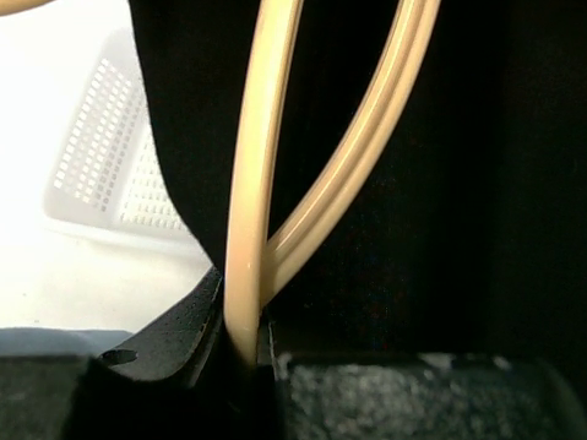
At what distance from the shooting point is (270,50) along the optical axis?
0.288 ft

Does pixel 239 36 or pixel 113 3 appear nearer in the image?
pixel 239 36

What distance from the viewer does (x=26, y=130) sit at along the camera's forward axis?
2.096ft

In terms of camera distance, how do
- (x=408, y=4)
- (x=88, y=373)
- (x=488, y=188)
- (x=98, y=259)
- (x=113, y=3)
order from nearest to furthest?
(x=88, y=373) → (x=408, y=4) → (x=488, y=188) → (x=98, y=259) → (x=113, y=3)

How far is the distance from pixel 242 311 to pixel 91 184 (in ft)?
1.627

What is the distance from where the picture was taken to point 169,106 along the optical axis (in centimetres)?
11.1

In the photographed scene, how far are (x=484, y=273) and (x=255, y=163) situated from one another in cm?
8.5

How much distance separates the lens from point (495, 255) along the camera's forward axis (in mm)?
142

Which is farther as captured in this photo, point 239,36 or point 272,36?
point 239,36

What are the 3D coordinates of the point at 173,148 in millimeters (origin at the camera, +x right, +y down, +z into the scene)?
(-29, -17, 113)

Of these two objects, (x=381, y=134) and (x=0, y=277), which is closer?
(x=381, y=134)

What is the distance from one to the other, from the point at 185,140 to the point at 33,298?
20.93 inches

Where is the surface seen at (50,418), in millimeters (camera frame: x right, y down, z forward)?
(-16, 13, 31)

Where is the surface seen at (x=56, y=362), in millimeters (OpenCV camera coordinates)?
(-17, 10, 34)

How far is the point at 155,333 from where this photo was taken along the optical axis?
8.6 cm

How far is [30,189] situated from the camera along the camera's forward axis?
60.4 centimetres

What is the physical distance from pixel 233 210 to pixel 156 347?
30 millimetres

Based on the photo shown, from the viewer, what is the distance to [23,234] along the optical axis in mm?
582

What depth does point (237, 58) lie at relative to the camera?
0.359 feet

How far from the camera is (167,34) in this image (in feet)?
0.350

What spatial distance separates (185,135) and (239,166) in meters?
0.027

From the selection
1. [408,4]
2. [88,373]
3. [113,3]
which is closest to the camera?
[88,373]

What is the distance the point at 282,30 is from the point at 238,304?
0.052 m
